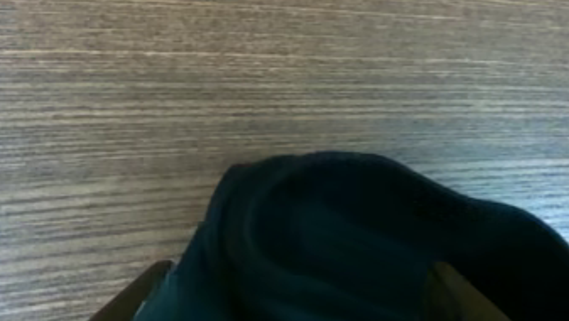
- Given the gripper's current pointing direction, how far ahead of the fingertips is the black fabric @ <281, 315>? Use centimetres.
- 2.8 cm.
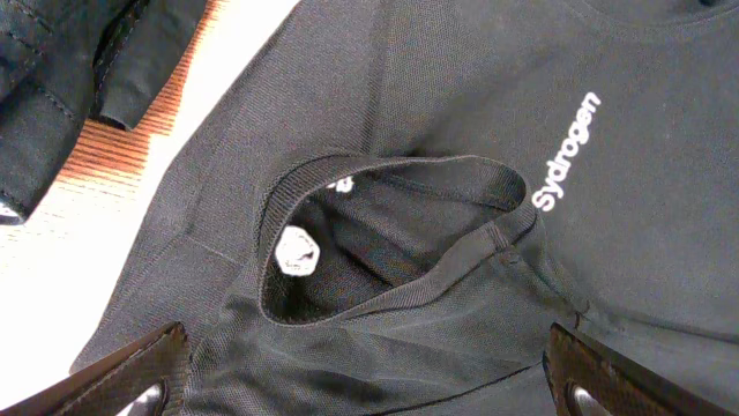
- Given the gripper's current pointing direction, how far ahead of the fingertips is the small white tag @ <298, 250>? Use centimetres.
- 4.5 cm.
